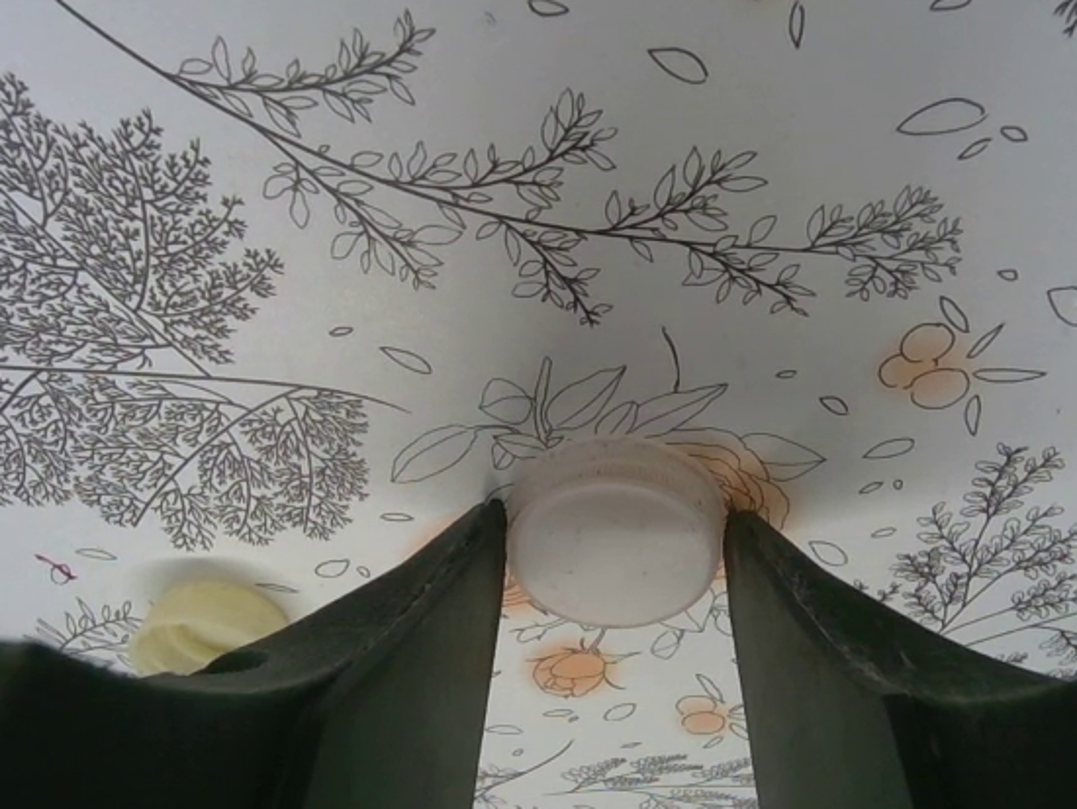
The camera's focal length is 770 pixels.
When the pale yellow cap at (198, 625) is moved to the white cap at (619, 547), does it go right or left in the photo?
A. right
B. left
A

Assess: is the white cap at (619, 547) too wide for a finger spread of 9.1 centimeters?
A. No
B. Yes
A

